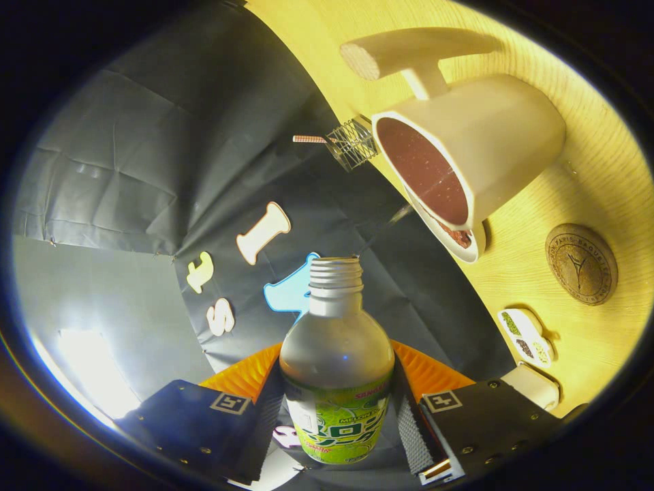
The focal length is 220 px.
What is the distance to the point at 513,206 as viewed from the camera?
146 millimetres

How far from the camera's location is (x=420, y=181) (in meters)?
0.11

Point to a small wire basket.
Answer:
[353,143]

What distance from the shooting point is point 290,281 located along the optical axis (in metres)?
0.74

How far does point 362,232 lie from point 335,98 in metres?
0.43

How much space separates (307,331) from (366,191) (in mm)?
635

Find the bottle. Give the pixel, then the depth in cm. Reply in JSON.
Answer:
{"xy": [336, 368], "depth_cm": 8.6}

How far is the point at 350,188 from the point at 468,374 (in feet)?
2.45

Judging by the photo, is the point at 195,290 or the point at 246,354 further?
the point at 195,290

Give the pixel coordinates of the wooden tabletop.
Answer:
[603,170]

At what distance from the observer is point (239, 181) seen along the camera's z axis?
92.6 centimetres

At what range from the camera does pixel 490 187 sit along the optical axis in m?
0.06

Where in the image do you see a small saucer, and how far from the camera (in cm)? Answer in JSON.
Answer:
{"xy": [464, 243], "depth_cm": 26.8}

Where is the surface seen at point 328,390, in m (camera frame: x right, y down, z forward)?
(-0.001, 0.077, 0.083)

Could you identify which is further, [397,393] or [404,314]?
[404,314]

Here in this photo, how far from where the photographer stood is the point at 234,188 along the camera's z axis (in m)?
0.95

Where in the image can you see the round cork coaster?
(580,264)

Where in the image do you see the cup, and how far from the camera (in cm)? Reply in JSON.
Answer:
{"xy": [469, 153], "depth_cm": 5.5}

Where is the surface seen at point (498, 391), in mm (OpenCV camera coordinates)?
(70, 69, 50)

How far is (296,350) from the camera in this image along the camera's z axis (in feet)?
0.32

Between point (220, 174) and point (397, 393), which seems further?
point (220, 174)

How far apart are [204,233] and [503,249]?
1234mm

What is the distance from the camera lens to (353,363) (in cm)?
8.8
